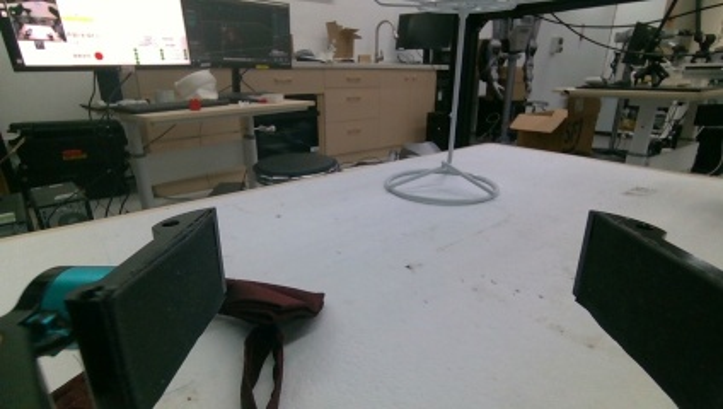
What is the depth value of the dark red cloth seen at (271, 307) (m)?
around 0.193m
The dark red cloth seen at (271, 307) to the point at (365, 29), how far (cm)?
around 367.4cm
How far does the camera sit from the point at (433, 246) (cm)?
around 30.6cm
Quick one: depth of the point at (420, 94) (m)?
around 3.361m
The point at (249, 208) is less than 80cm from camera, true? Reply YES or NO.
YES
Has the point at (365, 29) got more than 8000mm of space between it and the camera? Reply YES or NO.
NO
